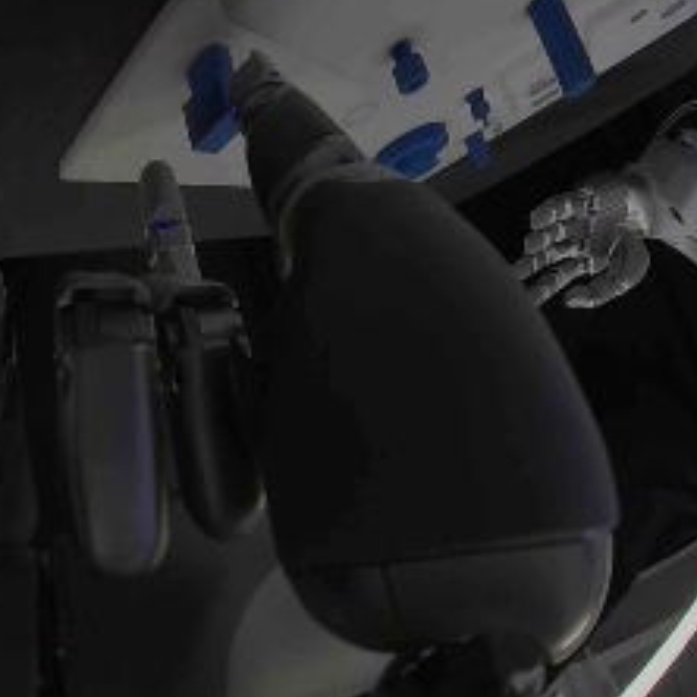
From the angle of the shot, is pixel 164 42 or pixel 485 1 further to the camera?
pixel 485 1

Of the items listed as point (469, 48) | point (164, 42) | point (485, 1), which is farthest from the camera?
point (469, 48)

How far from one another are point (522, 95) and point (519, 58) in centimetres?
5.5

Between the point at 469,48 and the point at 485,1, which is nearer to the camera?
the point at 485,1

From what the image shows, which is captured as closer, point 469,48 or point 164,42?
point 164,42

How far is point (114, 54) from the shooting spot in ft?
0.363

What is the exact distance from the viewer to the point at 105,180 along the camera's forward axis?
0.574 ft

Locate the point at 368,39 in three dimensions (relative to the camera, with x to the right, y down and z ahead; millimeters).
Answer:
(10, -89, 135)

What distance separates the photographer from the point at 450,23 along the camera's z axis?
0.478ft

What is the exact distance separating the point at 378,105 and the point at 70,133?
0.168 m

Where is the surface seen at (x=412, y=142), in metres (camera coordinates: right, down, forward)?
(0.051, -0.119, 0.294)

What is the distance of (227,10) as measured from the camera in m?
0.093

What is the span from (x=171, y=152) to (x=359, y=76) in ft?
0.316

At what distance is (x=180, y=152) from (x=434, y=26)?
129 millimetres

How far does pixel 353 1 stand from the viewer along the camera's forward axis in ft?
0.364

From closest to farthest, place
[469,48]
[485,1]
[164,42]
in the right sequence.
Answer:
1. [164,42]
2. [485,1]
3. [469,48]

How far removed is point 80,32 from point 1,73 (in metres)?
0.031

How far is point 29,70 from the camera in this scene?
0.316ft

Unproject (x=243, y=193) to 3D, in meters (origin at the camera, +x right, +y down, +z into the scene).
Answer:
(-0.074, -0.088, 0.282)

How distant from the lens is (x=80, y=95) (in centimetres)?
12.0

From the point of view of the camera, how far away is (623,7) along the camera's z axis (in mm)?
211

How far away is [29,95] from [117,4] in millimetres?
48

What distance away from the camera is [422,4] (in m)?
0.127
